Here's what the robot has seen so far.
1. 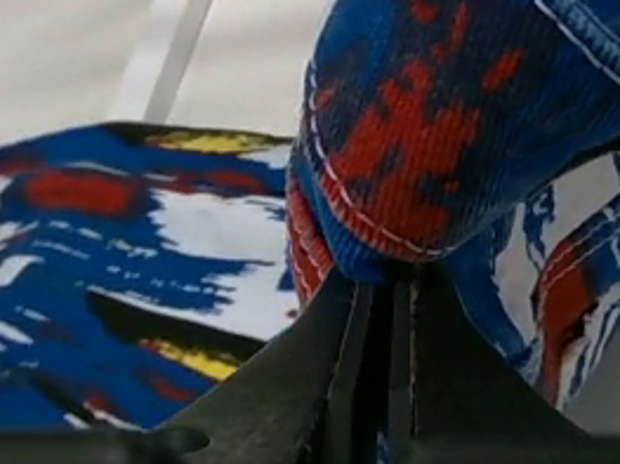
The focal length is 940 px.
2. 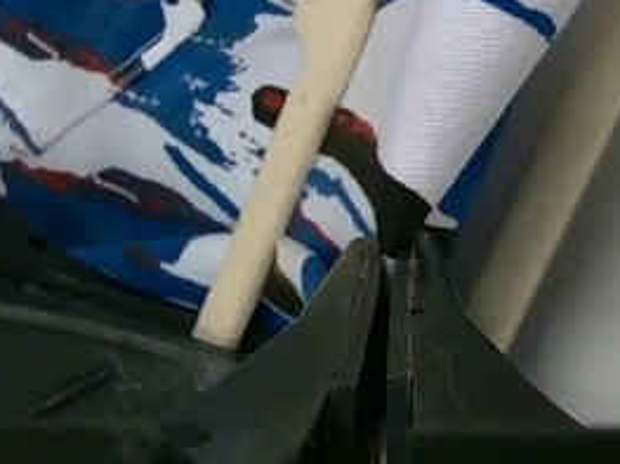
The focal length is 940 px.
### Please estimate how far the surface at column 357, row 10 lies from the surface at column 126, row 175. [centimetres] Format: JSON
{"answer_cm": 13.4}

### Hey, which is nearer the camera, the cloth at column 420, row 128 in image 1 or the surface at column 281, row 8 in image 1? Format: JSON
{"answer": "cloth at column 420, row 128 in image 1"}

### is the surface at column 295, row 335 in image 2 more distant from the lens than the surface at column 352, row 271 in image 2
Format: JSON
{"answer": false}

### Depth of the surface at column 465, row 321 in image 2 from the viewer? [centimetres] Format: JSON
{"answer_cm": 10.4}

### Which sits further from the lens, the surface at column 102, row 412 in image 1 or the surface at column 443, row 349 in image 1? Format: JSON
{"answer": "surface at column 102, row 412 in image 1"}

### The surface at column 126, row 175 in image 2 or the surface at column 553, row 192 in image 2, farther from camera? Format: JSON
{"answer": "surface at column 126, row 175 in image 2"}

